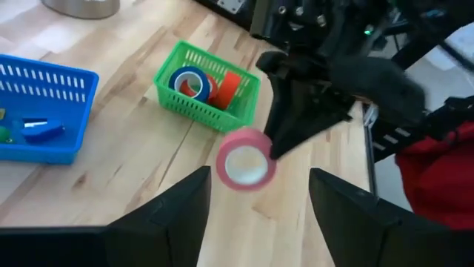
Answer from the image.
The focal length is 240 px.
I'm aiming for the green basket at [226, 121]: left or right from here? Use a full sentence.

To line up with the green basket, the gripper must shift left.

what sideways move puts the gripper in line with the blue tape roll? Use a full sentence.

Taken left-right from the claw, the blue tape roll is located 3.7 inches to the left.

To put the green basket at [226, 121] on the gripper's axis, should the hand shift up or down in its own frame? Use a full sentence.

For pointing at the green basket at [226, 121], the required vertical shift in the gripper frame is down.

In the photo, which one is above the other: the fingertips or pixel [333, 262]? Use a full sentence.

In the photo, the fingertips are above pixel [333, 262].

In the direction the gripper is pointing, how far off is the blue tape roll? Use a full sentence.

To be level with the blue tape roll, the gripper must still advance 12.0 inches.

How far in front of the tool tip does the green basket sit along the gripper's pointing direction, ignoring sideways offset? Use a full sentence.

The fingertips would draw even with the green basket after a forward move of 10.9 inches.

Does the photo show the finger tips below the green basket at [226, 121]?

Yes.

